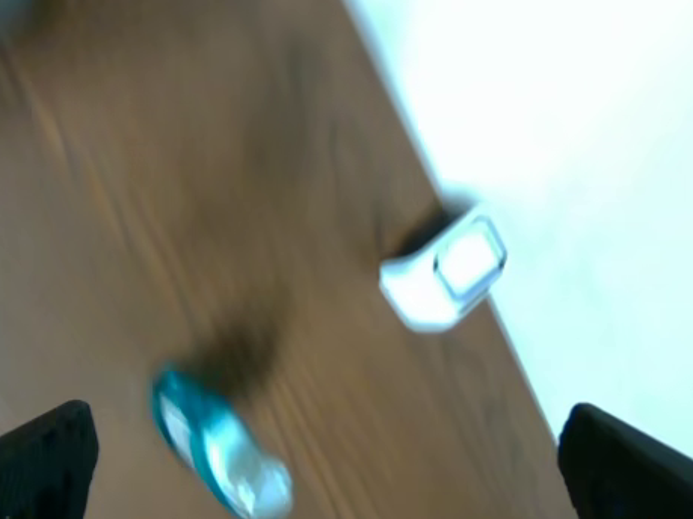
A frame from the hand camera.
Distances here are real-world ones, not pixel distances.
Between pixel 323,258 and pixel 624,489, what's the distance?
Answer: 43.7 cm
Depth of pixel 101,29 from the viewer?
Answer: 37.8 cm
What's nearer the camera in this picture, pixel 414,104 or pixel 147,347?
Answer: pixel 147,347
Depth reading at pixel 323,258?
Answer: 51.0 cm
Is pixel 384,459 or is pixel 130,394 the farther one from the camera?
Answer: pixel 384,459
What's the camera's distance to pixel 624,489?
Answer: 7.9 cm
